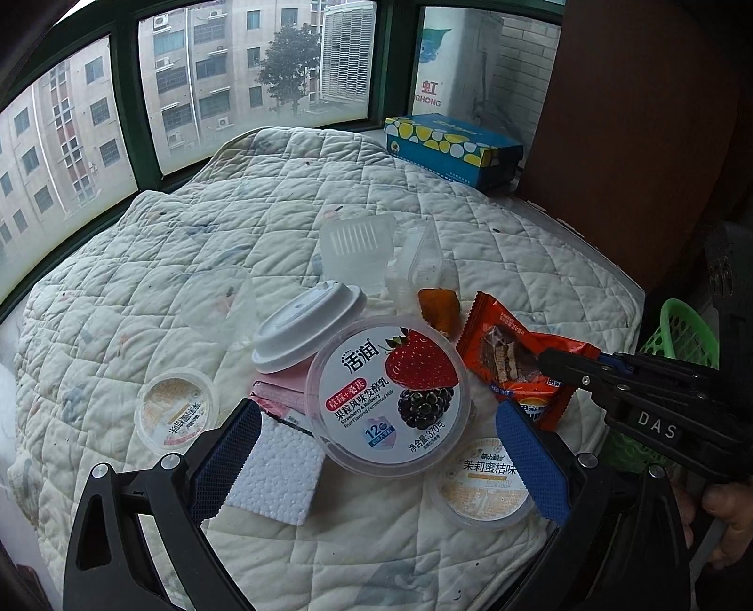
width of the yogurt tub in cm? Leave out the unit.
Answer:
8.7
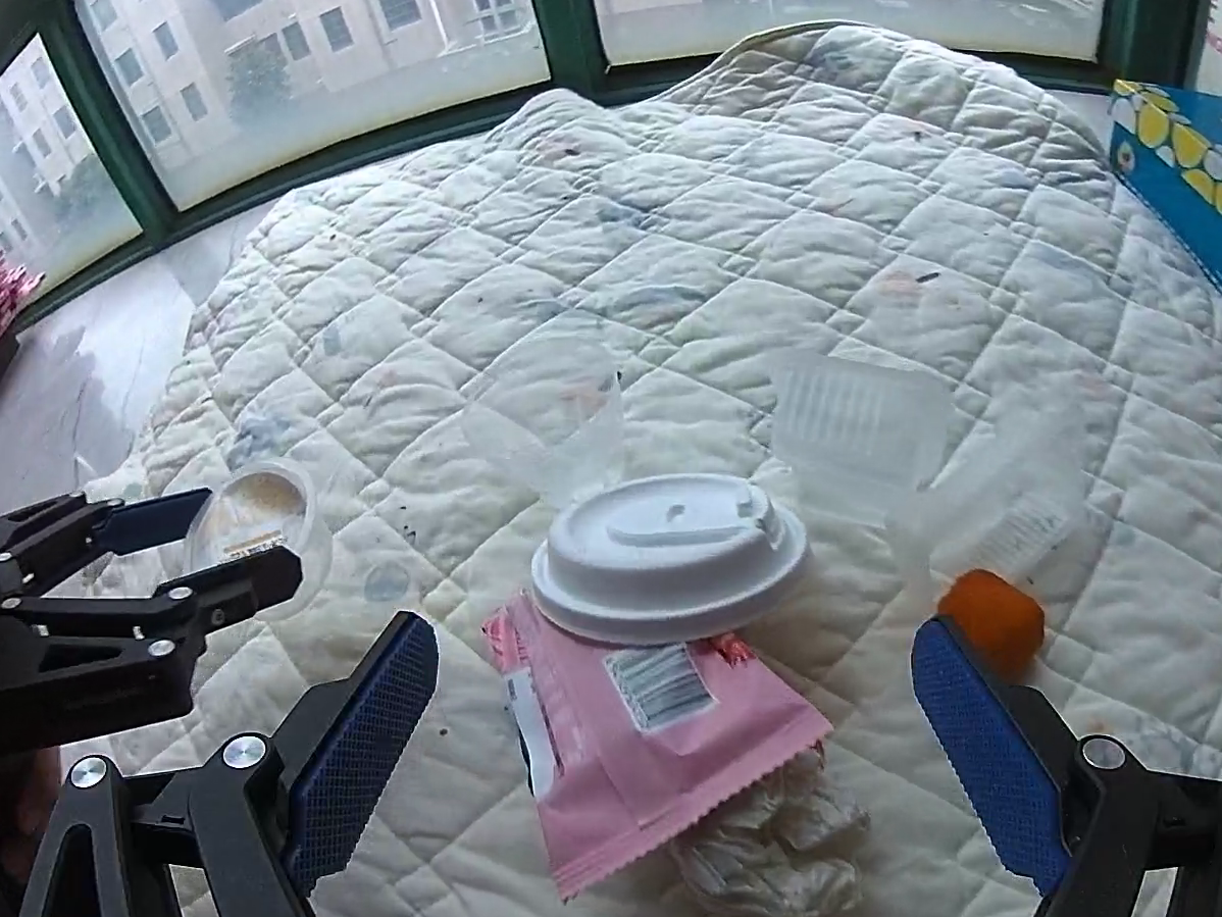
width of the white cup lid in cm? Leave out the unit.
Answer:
8.8
